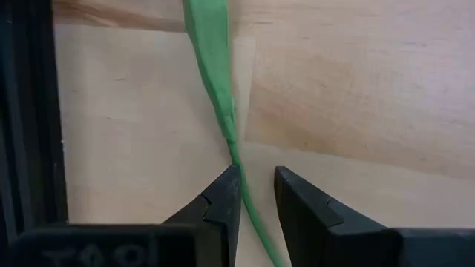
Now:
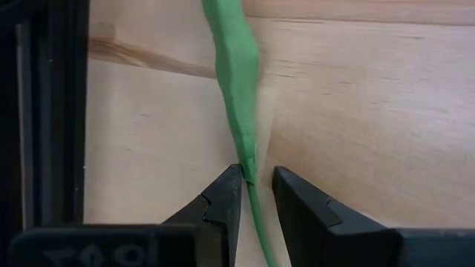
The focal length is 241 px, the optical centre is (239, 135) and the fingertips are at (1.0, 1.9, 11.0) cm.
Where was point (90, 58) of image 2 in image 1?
[57, 22]
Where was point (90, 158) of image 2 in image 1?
[66, 131]
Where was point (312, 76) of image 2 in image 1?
[292, 21]
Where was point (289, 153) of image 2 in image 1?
[271, 105]
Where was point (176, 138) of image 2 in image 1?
[154, 102]
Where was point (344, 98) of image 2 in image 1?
[326, 41]
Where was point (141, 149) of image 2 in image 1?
[119, 117]
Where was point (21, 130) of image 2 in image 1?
out of view
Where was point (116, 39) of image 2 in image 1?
[81, 0]
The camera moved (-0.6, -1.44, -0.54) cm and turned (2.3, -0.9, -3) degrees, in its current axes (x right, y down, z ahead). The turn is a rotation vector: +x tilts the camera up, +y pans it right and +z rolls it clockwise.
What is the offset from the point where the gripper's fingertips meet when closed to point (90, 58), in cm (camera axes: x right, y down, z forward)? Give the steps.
In image 1: (57, 22)
Lens distortion: small
With the camera's turn undone = (57, 22) rotated by (-2.3, 0.9, 3) degrees = (72, 26)
Shift in y = 26 − 58 = -32 px
Pixels from centre = 26 − 135 = -109 px
Depth = (focal length × move down − pixels from centre × move ahead) / shift = (241 × (-1.44) − (-109) × (-0.54)) / (-32) = (-347.04 − 58.86) / (-32) = -405.9 / (-32) = 12.7 cm
Right of the camera = (x − centre x) × depth / focal length = (90 − 239) × 12.7 / 241 = -7.9 cm
Down from the camera = (y − centre y) × depth / focal length = (58 − 135) × 12.7 / 241 = -4.1 cm
From the fingertips = (right, down, depth) − fingertips = (-7.9, -4.1, 12.7) − (1.0, 1.9, 11.0) = (-8.9, -6.0, 1.7) cm
Between the fingers? no
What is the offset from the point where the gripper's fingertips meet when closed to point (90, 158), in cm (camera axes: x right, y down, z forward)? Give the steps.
In image 1: (66, 131)
Lens distortion: small
With the camera's turn undone = (66, 131) rotated by (-2.3, 0.9, 3) degrees = (72, 132)
Shift in y = 132 − 158 = -26 px
Pixels from centre = 132 − 135 = -3 px
Depth = (focal length × move down − pixels from centre × move ahead) / shift = (241 × (-1.44) − (-3) × (-0.54)) / (-26) = (-347.04 − 1.62) / (-26) = -348.66 / (-26) = 13.4 cm
Right of the camera = (x − centre x) × depth / focal length = (90 − 239) × 13.4 / 241 = -8.3 cm
Down from the camera = (y − centre y) × depth / focal length = (158 − 135) × 13.4 / 241 = 1.3 cm
From the fingertips = (right, down, depth) − fingertips = (-8.3, 1.3, 13.4) − (1.0, 1.9, 11.0) = (-9.3, -0.6, 2.4) cm
Between the fingers? no
